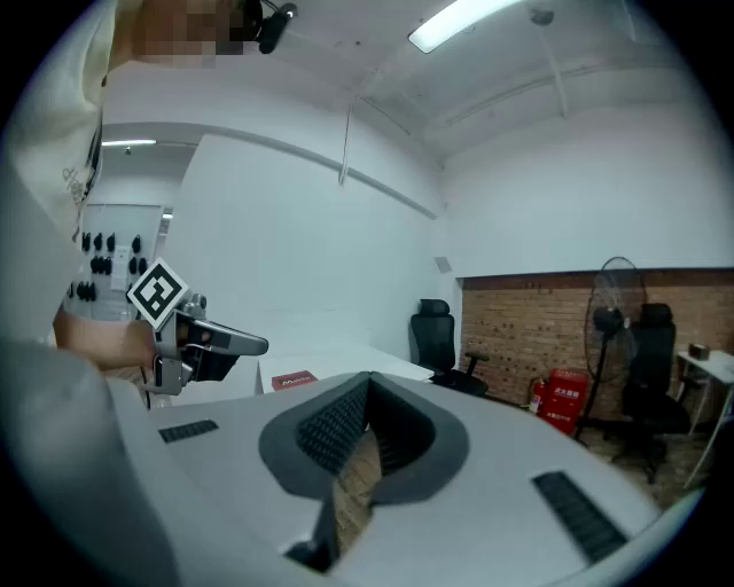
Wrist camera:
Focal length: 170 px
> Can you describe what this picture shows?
It is a wide-angle view over a gripper's dark jaws in a white-walled room, with a person on the left wearing a device on their hand, and a white table, black office chairs, a standing fan and a brick wall section beyond.
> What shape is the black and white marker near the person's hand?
It is a square turned on its corner, so it looks like a diamond.
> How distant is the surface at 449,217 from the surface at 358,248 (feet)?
4.4
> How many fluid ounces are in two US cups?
16 fluid ounces
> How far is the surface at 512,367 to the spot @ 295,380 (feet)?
6.3
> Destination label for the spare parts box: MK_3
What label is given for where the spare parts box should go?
MK_3
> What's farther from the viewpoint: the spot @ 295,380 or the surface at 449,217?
surface at 449,217
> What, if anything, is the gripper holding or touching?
A brown, rough-looking strip shows between the jaws, but it's hard to tell whether it is actually being held.
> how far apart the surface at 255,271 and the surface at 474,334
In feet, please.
6.9
